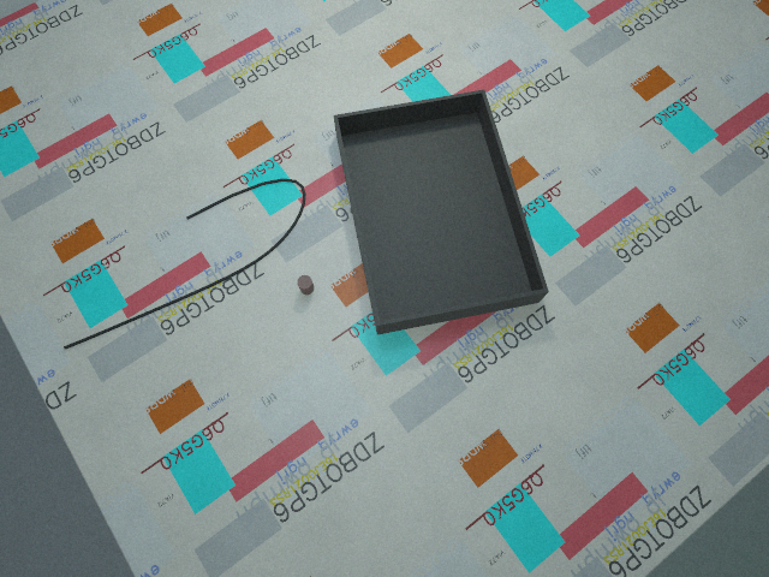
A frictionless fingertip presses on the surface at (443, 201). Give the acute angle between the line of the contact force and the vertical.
0°.
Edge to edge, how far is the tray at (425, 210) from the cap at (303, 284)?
0.068 metres.
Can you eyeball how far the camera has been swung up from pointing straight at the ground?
19°.
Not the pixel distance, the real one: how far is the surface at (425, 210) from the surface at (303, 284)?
0.197 metres.
